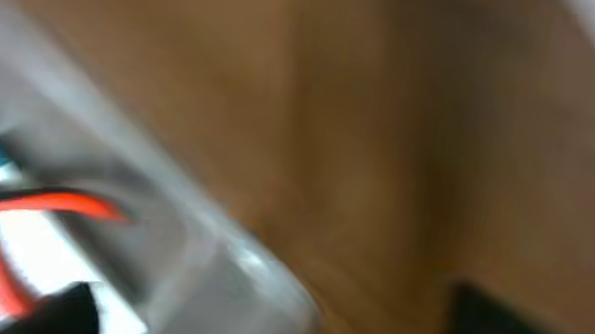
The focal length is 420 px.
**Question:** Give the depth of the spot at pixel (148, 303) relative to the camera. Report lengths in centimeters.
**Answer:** 28.6 centimeters

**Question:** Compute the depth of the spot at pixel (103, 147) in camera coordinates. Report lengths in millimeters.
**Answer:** 261 millimeters

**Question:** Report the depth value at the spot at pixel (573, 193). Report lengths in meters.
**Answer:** 0.402 meters

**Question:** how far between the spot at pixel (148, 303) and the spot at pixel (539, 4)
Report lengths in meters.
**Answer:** 0.388 meters

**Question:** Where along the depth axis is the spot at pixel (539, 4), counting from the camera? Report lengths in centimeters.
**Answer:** 35.7 centimeters

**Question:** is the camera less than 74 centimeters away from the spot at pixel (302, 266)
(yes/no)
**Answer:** yes

